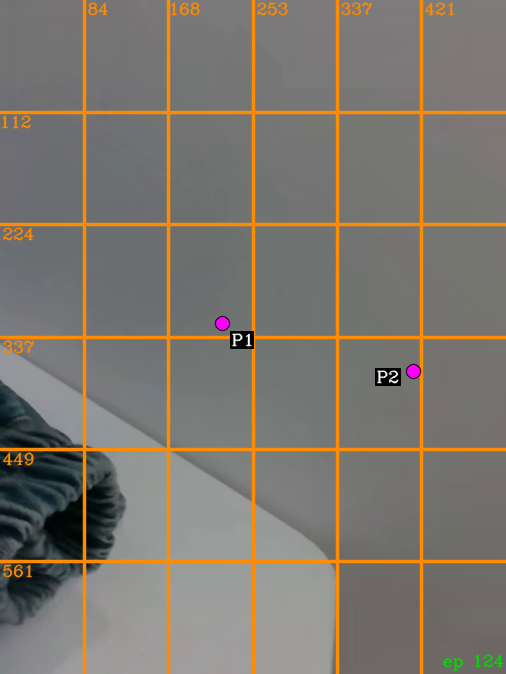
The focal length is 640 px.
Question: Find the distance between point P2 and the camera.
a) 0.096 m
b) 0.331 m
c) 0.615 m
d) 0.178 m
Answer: b

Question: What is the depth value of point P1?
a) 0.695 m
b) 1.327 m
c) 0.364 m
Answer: c

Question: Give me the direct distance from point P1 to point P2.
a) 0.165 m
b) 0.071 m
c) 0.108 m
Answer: c

